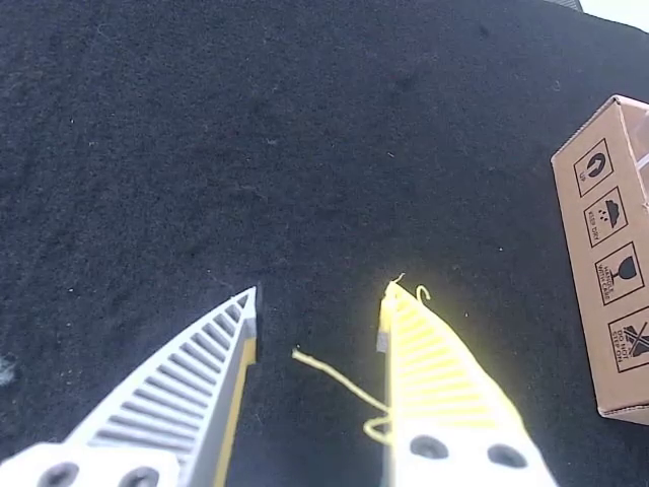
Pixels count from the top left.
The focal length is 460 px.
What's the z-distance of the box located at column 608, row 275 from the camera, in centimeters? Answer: 21.8 cm.
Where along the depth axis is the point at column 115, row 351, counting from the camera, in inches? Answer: 6.9 in.
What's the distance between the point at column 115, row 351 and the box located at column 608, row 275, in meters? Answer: 0.219 m.
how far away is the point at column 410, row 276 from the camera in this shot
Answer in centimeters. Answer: 22.0 cm.
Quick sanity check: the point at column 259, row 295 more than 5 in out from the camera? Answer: Yes.
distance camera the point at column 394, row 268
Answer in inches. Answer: 8.7 in.
